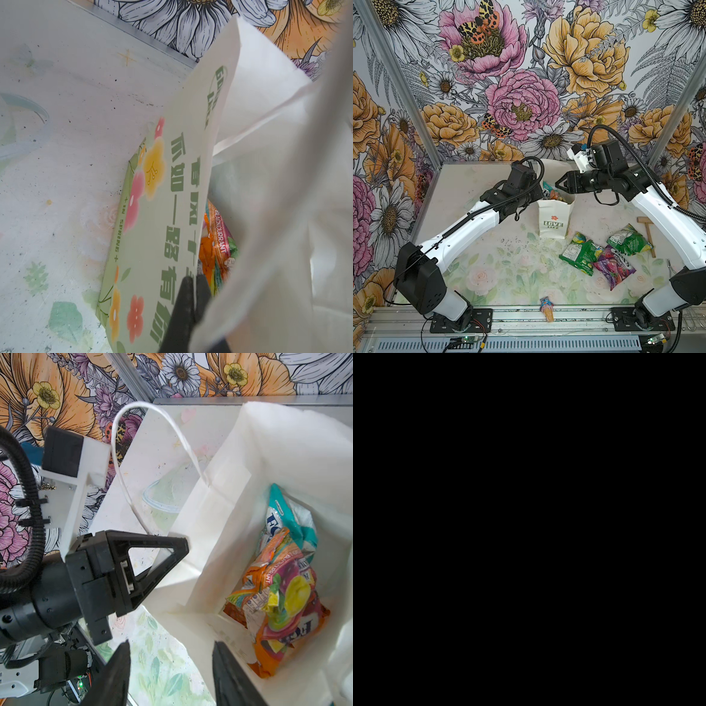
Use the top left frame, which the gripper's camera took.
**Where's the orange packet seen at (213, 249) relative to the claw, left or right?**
Pretty sure it's right.

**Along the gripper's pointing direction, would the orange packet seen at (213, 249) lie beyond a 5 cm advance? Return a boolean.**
True

